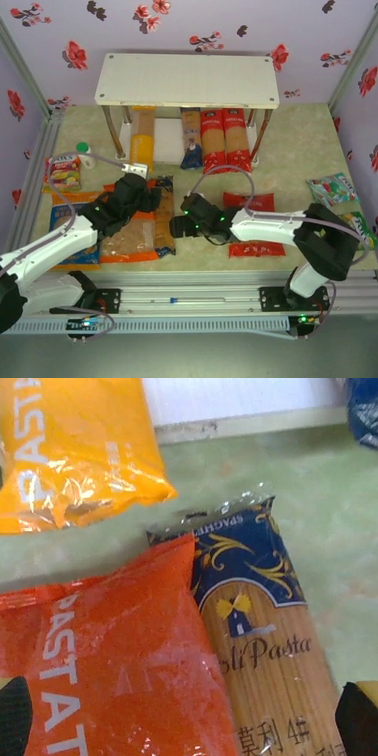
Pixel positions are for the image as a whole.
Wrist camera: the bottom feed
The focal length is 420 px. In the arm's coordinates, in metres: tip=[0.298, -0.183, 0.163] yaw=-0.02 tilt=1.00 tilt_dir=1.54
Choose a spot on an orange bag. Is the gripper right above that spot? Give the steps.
Orange bag: at (118, 682)
Going straight down, the gripper lands at: (184, 717)
Error right in the picture ≈ -0.028 m
Error up in the picture ≈ 0.013 m
Picture right, in the arm's axes = (cos(yaw), sin(yaw)) = (cos(-0.02), sin(-0.02)) = (1.000, -0.020)
Picture up, in the arm's axes = (-sin(yaw), cos(yaw)) = (0.020, 1.000)
Move = error right · picture right + error up · picture up = -0.028 · (1.000, -0.020) + 0.013 · (0.020, 1.000) = (-0.028, 0.014) m
Goal = tip + move = (0.298, -0.183) + (-0.028, 0.014) = (0.270, -0.169) m
Distance to move = √((-0.028)² + 0.014²) = 0.031 m
Lined up (within 0.02 m)? 0.031 ≥ 0.02, so no
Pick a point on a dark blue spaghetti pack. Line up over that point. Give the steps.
Dark blue spaghetti pack: at (268, 640)
Going straight down, the gripper lands at: (184, 717)
Error right in the picture ≈ 0.042 m
Error up in the picture ≈ 0.039 m
Picture right, in the arm's axes = (cos(yaw), sin(yaw)) = (cos(-0.02), sin(-0.02)) = (1.000, -0.020)
Picture up, in the arm's axes = (-sin(yaw), cos(yaw)) = (0.020, 1.000)
Move = error right · picture right + error up · picture up = 0.042 · (1.000, -0.020) + 0.039 · (0.020, 1.000) = (0.043, 0.038) m
Goal = tip + move = (0.298, -0.183) + (0.043, 0.038) = (0.341, -0.145) m
Distance to move = √(0.043² + 0.038²) = 0.057 m
Already lined up (within 0.02 m)? 0.057 ≥ 0.02, so no
